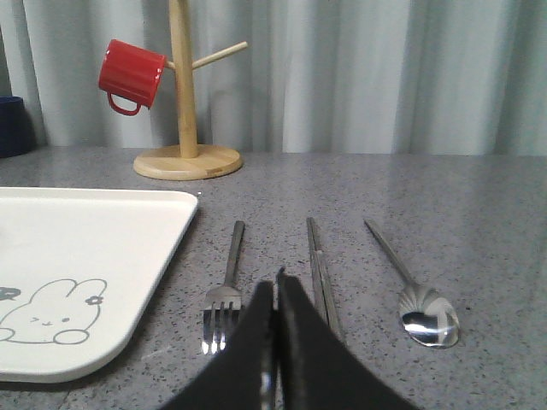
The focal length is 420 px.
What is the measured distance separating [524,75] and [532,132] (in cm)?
9.0

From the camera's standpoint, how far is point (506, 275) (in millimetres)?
333

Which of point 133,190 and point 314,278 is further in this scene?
point 133,190

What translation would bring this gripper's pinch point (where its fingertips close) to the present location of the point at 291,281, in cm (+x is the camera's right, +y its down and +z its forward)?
(0.2, -0.9, -0.4)

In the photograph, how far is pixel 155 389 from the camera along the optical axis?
0.223m

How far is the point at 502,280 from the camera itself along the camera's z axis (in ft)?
1.071

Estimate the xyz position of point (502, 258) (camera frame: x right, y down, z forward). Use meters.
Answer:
(0.196, 0.053, 0.358)

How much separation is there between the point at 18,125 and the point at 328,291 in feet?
1.834

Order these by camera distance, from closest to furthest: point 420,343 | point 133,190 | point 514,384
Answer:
point 514,384
point 420,343
point 133,190

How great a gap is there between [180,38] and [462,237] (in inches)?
15.67

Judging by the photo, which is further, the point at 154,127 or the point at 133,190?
the point at 154,127

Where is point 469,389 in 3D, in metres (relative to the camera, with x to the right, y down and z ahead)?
(0.106, 0.103, 0.226)

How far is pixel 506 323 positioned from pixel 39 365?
0.285m

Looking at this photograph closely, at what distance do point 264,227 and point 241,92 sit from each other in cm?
30.9

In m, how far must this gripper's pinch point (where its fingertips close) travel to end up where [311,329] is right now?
0.032

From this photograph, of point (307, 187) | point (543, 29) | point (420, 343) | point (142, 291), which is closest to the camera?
point (420, 343)

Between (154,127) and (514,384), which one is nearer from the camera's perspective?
(514,384)

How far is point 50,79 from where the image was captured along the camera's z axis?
0.661 metres

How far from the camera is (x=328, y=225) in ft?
1.370

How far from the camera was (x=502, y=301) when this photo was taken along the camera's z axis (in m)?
0.300

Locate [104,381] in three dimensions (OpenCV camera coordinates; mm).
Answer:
(-89, 100, 228)

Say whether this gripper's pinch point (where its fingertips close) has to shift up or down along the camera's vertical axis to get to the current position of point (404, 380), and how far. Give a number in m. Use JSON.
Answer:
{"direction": "down", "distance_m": 0.069}

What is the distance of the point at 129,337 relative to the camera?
0.245 metres

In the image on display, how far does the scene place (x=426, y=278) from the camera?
0.329 meters

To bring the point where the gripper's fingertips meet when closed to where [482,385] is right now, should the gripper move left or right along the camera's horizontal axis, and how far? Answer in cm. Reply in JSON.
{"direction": "right", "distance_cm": 11.1}

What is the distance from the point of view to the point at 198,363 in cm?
24.1

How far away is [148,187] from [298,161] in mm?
229
